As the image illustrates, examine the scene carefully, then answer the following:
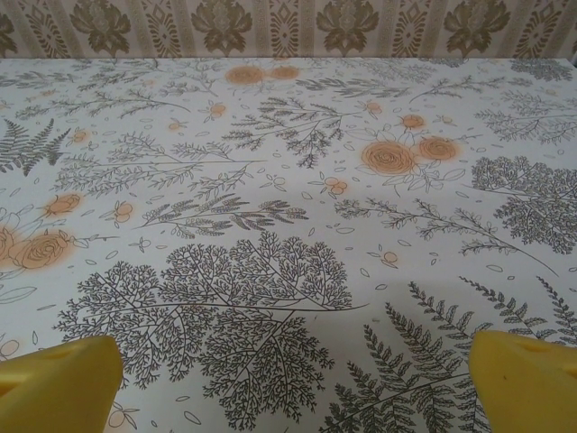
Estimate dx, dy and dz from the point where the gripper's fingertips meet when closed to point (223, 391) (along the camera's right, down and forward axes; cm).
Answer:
(-3.2, 4.4, 6.7)

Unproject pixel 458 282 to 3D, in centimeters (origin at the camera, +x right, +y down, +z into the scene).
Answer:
(9.3, 3.7, 19.5)

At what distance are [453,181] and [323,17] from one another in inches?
10.05

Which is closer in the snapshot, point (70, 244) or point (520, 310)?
point (520, 310)

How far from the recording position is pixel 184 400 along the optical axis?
157 mm

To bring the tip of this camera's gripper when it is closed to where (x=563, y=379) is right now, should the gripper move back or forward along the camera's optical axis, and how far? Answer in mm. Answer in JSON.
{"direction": "back", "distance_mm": 28}

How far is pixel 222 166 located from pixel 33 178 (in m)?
0.14

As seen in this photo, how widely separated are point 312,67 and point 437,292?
10.78 inches

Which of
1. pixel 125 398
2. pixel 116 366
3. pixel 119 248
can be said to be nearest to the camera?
pixel 116 366

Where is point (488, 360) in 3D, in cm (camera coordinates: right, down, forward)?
(4.9, 3.6, 8.6)

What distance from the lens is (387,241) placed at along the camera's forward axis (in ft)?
0.71

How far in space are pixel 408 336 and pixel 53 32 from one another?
501 millimetres

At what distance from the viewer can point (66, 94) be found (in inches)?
13.49

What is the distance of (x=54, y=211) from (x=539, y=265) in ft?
1.01

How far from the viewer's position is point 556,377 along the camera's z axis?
6.6 cm

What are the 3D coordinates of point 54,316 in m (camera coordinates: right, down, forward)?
(-0.126, 0.053, 0.186)

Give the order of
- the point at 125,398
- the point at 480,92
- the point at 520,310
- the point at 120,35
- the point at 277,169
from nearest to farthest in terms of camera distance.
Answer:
the point at 125,398 → the point at 520,310 → the point at 277,169 → the point at 480,92 → the point at 120,35

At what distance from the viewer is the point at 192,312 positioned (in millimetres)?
186

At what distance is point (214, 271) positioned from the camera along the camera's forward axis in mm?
203

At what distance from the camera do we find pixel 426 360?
0.549 ft

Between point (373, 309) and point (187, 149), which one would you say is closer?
point (373, 309)

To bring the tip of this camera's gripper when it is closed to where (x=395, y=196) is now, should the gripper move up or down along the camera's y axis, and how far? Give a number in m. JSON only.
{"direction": "up", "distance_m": 0.049}

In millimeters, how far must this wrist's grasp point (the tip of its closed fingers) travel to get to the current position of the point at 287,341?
86

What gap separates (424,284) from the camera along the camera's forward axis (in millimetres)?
195

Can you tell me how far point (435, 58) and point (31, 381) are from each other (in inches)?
16.82

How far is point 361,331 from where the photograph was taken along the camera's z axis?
0.583ft

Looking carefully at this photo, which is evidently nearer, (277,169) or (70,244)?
(70,244)
